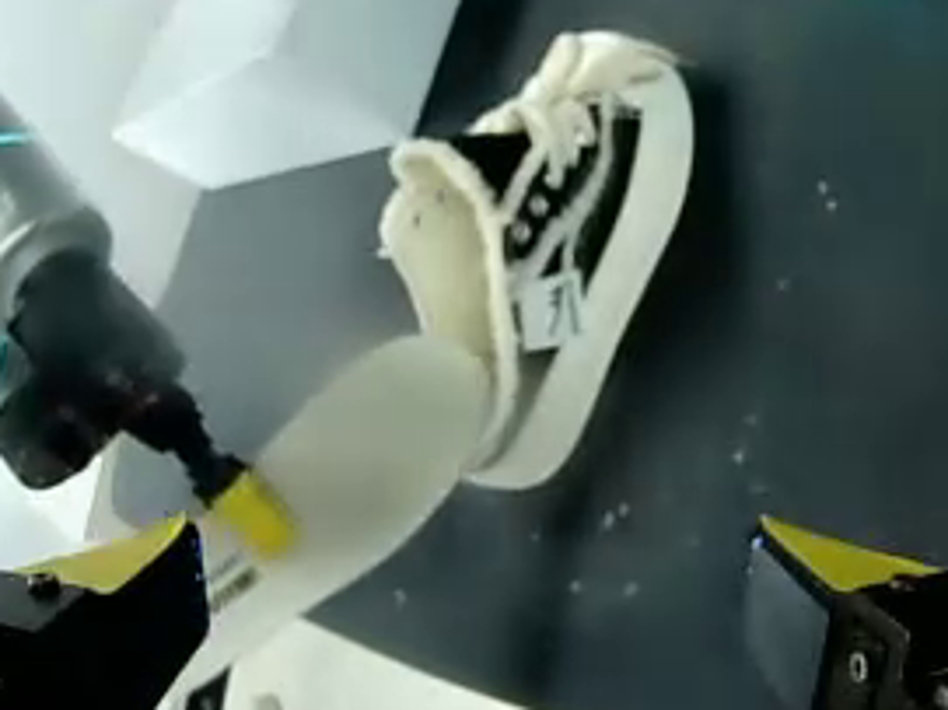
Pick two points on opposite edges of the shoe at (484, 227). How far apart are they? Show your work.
True size: about 13.7 cm
Edges: (396, 188), (638, 297)
Size in the image = sqrt((638 - 396)^2 + (297 - 188)^2) = 265 px
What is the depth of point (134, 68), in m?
1.595
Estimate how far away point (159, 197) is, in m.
1.645
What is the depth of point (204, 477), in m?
0.332
